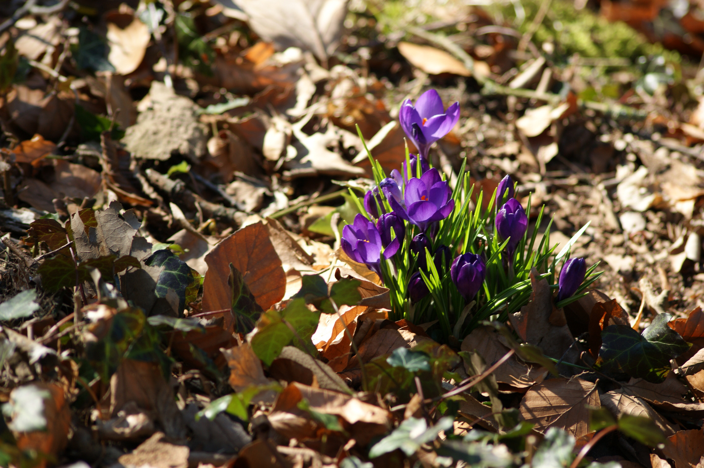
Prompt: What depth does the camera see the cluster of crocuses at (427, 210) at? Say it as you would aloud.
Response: forty-three centimetres

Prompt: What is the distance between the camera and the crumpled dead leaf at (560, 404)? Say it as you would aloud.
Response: forty-four centimetres

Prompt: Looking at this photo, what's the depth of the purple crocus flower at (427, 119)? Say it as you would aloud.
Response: forty-eight centimetres

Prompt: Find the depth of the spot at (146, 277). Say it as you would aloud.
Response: forty-five centimetres

